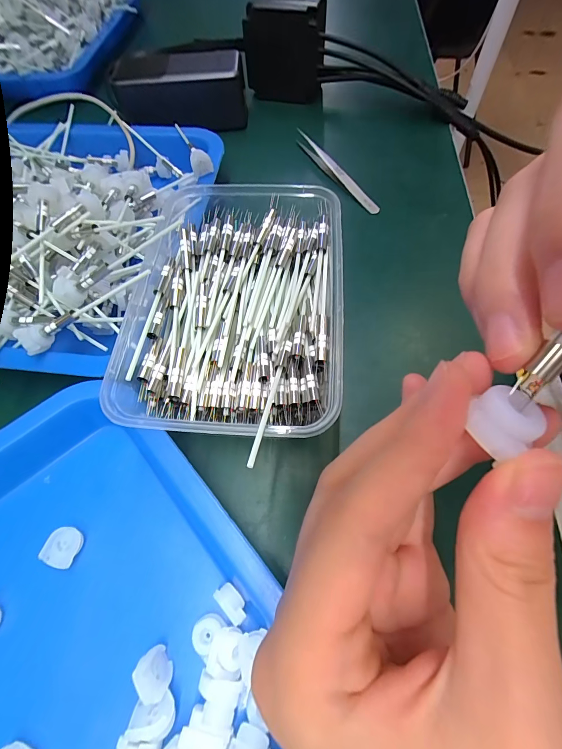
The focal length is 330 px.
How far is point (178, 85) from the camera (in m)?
0.326
